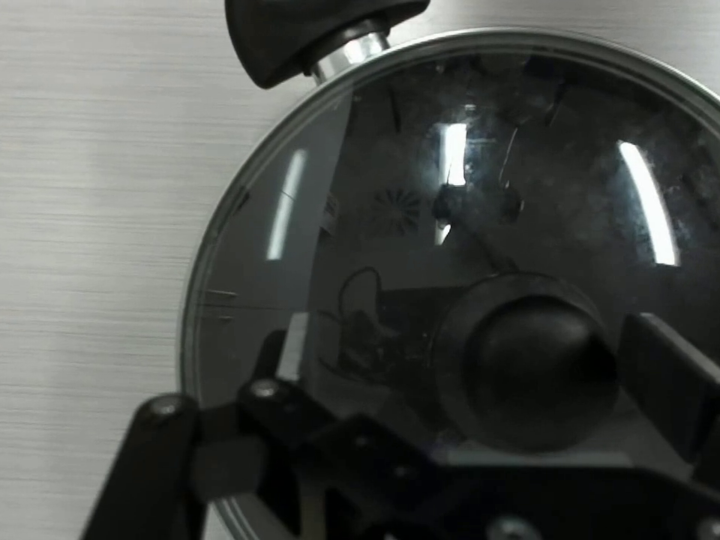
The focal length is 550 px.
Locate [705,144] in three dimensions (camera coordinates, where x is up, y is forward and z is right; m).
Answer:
(0.046, 0.200, 0.126)

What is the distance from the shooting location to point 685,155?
0.661ft

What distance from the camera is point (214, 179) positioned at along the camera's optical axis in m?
0.333

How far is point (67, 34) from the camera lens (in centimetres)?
34.0

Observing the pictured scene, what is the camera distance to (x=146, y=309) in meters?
0.333

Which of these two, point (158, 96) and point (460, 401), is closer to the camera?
point (460, 401)

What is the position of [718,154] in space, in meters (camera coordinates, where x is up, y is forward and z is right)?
(0.042, 0.199, 0.130)

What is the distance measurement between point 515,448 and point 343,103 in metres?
0.137

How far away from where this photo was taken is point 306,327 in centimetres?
14.5

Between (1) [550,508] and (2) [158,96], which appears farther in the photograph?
(2) [158,96]

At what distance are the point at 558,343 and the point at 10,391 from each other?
0.327 meters

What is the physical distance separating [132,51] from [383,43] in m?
0.189

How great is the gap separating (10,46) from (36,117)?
48mm

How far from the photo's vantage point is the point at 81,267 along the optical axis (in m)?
0.336

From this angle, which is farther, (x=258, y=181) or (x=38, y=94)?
(x=38, y=94)

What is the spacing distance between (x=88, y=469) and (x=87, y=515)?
27mm

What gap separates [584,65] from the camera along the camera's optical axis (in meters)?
0.204

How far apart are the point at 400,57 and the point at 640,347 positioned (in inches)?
5.19

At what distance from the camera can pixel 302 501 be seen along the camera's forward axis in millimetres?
100

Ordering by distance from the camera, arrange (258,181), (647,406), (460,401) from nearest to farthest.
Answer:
1. (647,406)
2. (460,401)
3. (258,181)

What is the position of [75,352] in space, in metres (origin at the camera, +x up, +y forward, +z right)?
(-0.050, 0.335, -0.172)

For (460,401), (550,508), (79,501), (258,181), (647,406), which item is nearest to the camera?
(550,508)

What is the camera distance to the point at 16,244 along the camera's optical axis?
33.9cm
